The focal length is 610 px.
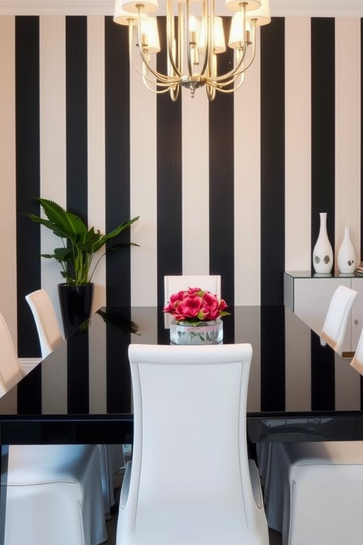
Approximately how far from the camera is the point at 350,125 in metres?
4.78

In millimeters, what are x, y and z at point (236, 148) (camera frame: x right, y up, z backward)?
(437, 981, -4756)

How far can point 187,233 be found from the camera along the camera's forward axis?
4818mm

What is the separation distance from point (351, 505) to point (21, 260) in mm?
3391

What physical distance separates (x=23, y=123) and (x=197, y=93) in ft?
4.52

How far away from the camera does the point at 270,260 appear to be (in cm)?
484

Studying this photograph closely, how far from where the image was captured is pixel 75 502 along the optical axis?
1.98 metres

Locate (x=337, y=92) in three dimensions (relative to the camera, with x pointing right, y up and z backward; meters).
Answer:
(1.24, 1.43, -4.76)

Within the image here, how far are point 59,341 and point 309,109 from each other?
278 cm

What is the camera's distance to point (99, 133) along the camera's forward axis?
4734mm

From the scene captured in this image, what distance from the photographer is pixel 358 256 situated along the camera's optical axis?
487 cm

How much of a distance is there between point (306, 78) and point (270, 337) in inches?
108

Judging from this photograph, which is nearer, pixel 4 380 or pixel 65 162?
pixel 4 380

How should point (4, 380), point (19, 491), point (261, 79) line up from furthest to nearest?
point (261, 79) > point (4, 380) > point (19, 491)

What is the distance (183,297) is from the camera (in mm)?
2359

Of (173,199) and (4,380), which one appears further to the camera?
(173,199)

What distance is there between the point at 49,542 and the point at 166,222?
3089mm

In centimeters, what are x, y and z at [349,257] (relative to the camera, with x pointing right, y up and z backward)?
(128, 11, -464)

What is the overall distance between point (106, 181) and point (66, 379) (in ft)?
9.36

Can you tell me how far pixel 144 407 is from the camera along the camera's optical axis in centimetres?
159

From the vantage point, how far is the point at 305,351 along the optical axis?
99.7 inches

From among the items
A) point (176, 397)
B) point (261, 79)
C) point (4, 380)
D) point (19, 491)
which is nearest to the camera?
point (176, 397)
